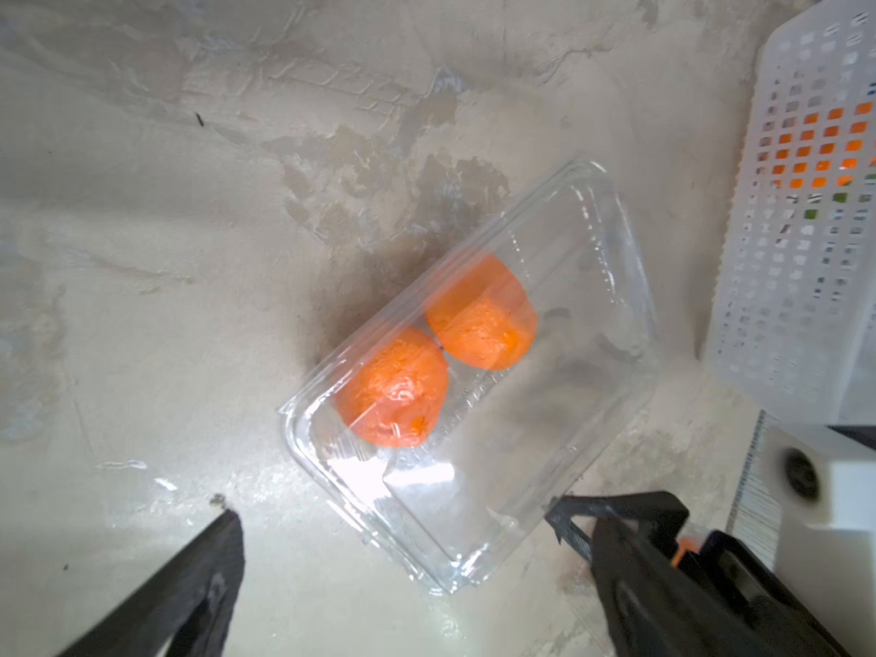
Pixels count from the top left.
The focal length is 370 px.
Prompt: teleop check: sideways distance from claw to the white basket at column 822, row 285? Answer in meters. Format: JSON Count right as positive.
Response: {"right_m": 0.296}

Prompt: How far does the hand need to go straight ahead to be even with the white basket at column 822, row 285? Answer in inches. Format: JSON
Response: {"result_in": 7.4}

